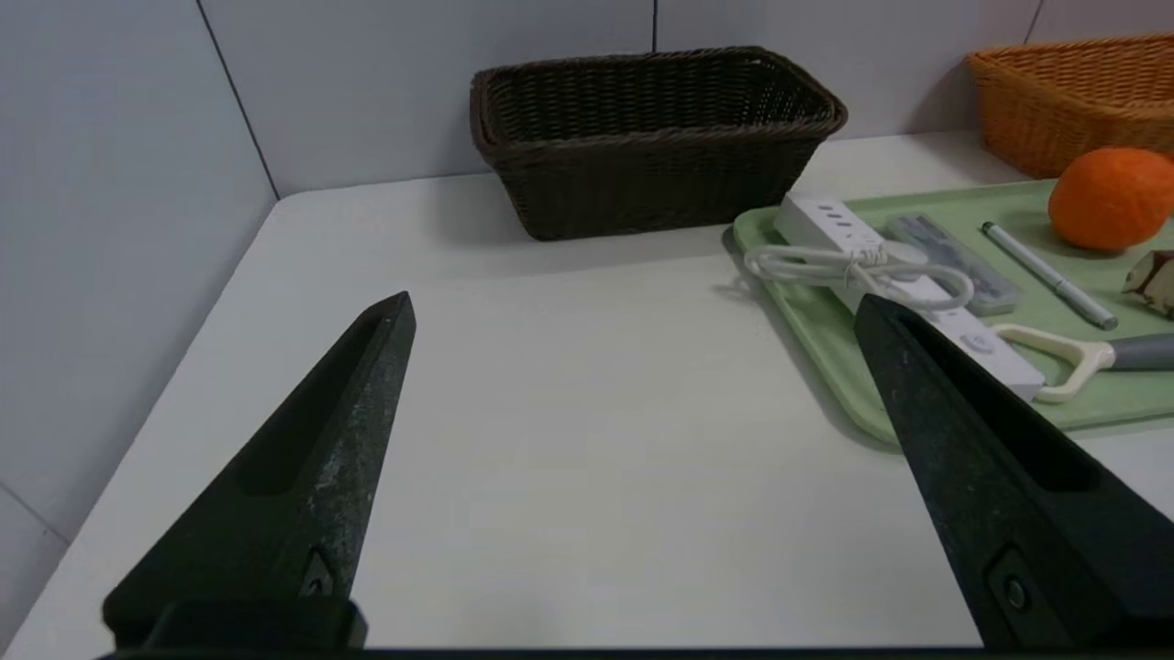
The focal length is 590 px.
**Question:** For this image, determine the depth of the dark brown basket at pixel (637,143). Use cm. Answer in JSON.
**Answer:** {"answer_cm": 42.7}

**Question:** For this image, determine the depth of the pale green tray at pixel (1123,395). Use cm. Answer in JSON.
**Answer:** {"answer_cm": 34.7}

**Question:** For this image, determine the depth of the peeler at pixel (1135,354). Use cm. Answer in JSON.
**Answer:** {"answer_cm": 35.0}

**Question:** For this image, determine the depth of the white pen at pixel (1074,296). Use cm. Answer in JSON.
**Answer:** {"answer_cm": 40.9}

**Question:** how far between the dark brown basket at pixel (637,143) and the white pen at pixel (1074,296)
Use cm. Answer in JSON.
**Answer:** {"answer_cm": 32.4}

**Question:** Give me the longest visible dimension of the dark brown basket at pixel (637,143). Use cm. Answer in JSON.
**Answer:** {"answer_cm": 27.1}

